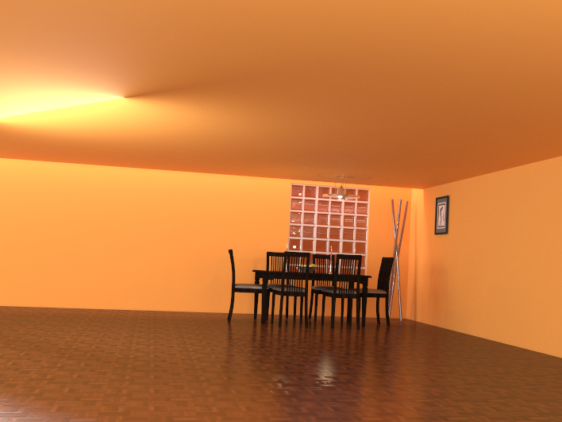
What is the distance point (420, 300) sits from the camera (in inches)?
353

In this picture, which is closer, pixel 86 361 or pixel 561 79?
pixel 561 79

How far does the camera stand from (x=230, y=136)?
5918 mm

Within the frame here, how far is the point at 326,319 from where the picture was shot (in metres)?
8.61

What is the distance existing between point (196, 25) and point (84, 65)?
1060mm

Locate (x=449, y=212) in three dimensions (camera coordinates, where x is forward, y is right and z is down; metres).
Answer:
(8.23, 1.99, 0.02)

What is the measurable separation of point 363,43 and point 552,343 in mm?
3827

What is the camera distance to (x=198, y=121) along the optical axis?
5371mm

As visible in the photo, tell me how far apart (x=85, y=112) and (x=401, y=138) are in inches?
95.3

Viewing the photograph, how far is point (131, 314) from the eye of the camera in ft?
26.8

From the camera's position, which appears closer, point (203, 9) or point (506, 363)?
point (203, 9)

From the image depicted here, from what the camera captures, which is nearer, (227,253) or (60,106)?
(60,106)

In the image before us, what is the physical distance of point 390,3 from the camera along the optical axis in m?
2.74

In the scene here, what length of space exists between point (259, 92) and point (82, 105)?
56.3 inches

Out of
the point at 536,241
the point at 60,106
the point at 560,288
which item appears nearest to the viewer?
the point at 60,106

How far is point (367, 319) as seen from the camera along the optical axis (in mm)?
9020

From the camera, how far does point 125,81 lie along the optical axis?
13.9ft

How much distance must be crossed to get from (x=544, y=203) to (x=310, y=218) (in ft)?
11.9

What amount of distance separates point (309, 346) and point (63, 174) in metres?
4.38

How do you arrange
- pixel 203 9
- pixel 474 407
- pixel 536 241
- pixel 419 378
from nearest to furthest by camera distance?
pixel 203 9 → pixel 474 407 → pixel 419 378 → pixel 536 241

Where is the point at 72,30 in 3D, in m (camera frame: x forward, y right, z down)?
(3.32, -0.96, -0.83)

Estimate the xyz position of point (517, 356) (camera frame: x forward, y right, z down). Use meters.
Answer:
(5.75, 1.97, 1.21)

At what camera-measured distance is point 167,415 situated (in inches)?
122
